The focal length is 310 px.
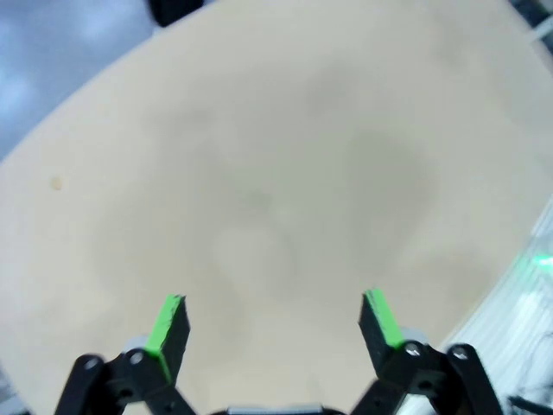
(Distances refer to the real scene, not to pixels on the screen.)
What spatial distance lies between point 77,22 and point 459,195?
6.471 ft

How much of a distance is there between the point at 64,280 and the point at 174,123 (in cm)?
24.1

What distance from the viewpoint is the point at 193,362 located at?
0.326m

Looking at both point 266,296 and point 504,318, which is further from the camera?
point 504,318

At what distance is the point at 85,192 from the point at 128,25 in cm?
145.7

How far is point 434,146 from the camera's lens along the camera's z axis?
38.3 centimetres

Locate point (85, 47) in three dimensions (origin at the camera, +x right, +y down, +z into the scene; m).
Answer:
(-1.004, -0.871, 1.274)

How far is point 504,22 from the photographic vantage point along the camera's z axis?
0.438m

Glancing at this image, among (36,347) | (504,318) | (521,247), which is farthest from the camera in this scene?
(504,318)

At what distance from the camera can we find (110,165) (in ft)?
1.134

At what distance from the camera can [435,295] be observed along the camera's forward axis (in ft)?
1.184

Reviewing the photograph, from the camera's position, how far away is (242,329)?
336 mm

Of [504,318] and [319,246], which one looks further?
[504,318]

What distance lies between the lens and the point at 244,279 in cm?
34.3

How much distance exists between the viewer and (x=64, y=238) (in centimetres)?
32.9

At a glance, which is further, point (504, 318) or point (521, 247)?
point (504, 318)

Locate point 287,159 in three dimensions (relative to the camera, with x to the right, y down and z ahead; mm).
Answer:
(14, -62, 363)

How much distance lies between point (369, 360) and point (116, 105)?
0.455m

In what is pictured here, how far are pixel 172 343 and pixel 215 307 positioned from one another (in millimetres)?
229

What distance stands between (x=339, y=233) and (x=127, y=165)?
0.265 meters

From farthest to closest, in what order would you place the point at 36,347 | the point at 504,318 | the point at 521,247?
the point at 504,318 → the point at 521,247 → the point at 36,347

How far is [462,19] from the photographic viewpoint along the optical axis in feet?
1.385

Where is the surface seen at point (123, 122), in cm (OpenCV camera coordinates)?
(-19.1, -11.4, 35.4)
